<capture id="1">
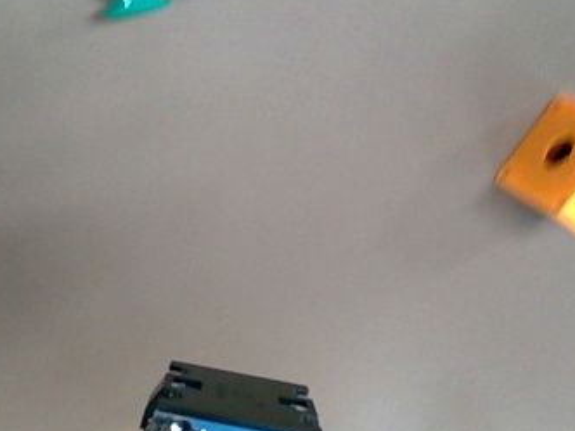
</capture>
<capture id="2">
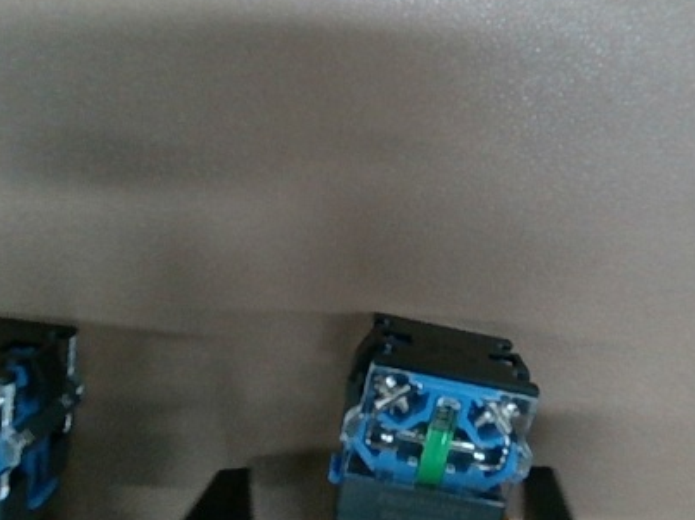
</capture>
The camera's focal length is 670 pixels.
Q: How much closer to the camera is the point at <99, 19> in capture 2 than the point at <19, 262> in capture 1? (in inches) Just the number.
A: 11
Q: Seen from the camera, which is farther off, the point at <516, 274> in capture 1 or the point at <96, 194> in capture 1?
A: point at <516, 274> in capture 1
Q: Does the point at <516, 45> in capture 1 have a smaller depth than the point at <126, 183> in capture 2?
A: no
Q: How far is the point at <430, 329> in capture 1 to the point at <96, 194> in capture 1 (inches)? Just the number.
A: 11
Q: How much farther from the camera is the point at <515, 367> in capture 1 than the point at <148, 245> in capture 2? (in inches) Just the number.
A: 17
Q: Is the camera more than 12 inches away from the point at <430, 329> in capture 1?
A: yes
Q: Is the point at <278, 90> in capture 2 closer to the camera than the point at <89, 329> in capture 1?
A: yes
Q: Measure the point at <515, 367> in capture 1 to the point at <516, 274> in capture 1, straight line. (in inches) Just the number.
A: 4
